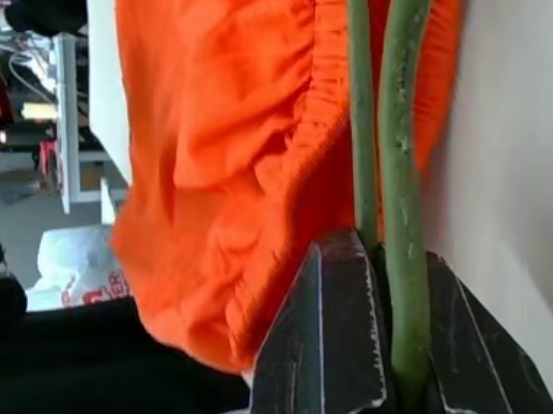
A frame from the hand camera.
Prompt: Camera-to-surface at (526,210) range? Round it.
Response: Approx. 11 cm

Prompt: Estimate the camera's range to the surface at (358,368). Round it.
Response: Approx. 6 cm

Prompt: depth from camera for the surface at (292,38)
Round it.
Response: Approx. 15 cm

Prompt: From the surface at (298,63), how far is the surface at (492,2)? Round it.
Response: Approx. 5 cm

